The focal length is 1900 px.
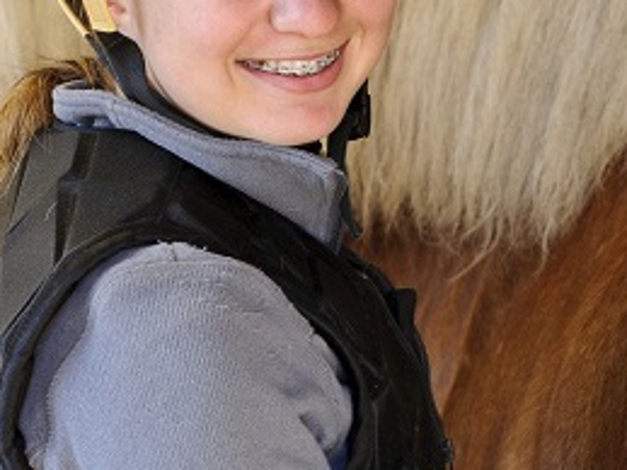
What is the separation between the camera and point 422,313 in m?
2.02

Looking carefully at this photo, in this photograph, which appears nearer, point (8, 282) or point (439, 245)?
point (8, 282)

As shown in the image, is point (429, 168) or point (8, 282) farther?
point (429, 168)

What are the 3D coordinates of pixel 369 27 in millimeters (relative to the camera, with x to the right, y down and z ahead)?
(41, -153, 1403)

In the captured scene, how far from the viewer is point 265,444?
3.88 feet

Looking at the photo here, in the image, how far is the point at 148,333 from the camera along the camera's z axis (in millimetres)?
1195

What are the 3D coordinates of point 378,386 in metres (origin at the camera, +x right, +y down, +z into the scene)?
(0.05, 0.10, 1.31)

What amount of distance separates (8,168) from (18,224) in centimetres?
16

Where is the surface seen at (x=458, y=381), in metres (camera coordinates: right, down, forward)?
(0.15, 0.15, 1.93)

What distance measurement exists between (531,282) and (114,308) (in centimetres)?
76

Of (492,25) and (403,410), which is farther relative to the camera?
(492,25)

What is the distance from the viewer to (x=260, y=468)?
1.18 metres

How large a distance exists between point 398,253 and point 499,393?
29cm

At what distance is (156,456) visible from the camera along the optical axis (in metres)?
1.17

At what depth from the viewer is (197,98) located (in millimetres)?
1378

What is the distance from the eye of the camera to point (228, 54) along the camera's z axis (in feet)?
4.46

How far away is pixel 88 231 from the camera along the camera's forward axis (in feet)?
4.13

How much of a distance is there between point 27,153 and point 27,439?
263mm

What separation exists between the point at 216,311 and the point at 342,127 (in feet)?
1.52

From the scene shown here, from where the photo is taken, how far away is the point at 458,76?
197cm

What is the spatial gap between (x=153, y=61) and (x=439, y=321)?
0.68 meters
